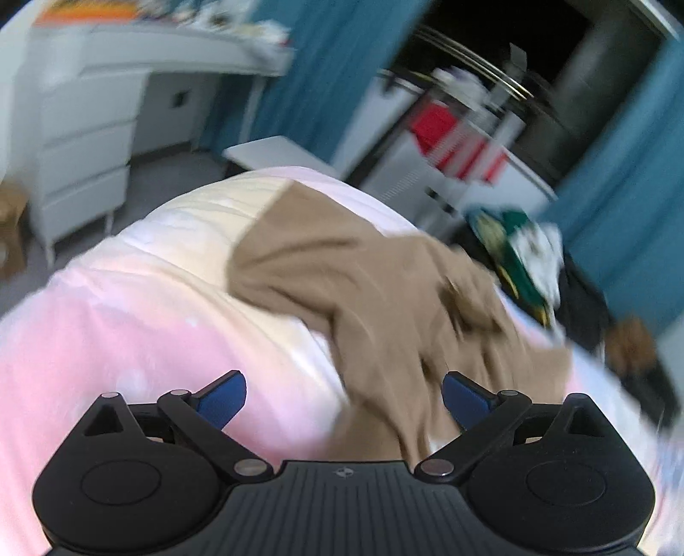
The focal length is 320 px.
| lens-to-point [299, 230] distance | 303 millimetres |
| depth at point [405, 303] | 304 millimetres |
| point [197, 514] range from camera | 44 millimetres |
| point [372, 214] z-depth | 416 millimetres |
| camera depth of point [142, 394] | 159 millimetres |
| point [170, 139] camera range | 1408 millimetres |
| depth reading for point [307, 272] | 283 millimetres |
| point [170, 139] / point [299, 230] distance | 1648 millimetres |
